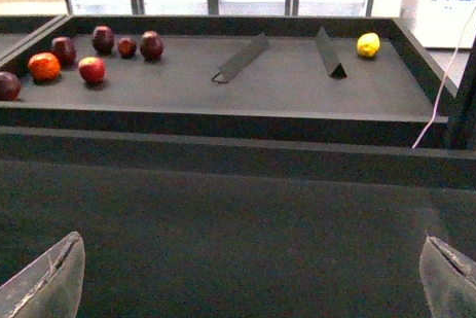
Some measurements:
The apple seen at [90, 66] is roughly 74 millimeters across.
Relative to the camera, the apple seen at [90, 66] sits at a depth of 1186 millimeters.
